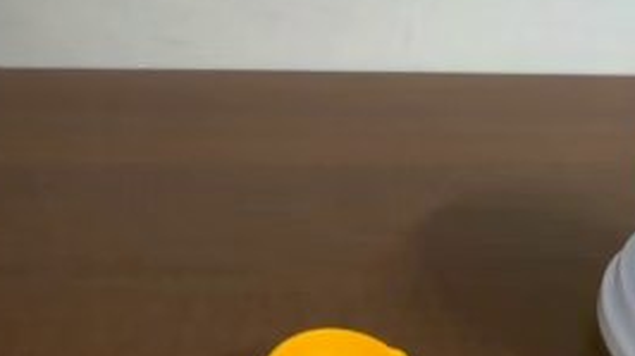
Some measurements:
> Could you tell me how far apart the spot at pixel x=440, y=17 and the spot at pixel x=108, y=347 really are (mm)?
387 mm
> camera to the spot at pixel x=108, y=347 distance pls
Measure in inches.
13.7 in
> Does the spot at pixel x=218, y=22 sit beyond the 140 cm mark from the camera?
Nope
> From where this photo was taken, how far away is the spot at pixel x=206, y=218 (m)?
0.440 m
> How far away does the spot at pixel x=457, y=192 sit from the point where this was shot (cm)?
47.7 cm
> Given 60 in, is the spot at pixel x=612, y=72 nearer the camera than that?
Yep
